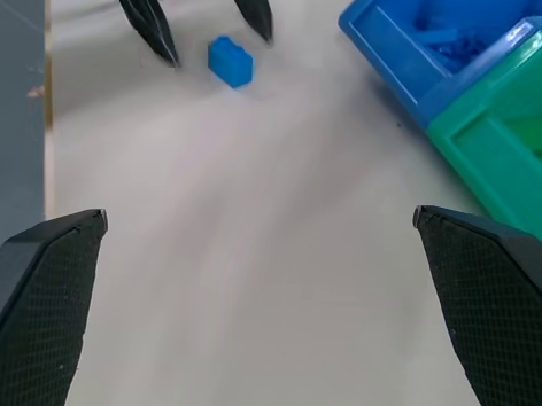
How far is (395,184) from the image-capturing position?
24.6cm

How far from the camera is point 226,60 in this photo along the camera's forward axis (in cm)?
28.2

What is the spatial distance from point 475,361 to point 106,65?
0.290 meters

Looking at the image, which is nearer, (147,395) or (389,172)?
(147,395)

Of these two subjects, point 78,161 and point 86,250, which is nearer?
point 86,250

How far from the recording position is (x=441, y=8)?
1.018ft

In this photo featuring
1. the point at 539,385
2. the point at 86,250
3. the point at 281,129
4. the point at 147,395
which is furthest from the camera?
the point at 281,129

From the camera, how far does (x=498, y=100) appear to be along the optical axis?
0.221m

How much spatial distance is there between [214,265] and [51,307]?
13.4 centimetres

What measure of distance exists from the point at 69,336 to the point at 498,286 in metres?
0.073

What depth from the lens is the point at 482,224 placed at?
0.281 feet

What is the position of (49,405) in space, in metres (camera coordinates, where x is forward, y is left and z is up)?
(0.069, 0.035, -0.032)

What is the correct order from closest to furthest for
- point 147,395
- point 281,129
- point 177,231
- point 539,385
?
point 539,385 < point 147,395 < point 177,231 < point 281,129

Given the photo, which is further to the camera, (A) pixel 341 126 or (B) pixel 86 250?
(A) pixel 341 126

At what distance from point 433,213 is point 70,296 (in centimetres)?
7.5

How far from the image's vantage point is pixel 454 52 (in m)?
0.298

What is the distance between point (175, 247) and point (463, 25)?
25.8 cm

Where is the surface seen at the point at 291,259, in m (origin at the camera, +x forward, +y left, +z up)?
(0.209, -0.009, -0.026)

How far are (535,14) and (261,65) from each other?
20.2 cm

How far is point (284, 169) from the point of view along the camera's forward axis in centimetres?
24.9

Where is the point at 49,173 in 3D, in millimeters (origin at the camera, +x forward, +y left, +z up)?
(231, 116, 15)

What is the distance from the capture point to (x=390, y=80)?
0.261m

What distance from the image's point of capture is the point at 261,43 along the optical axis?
0.332m
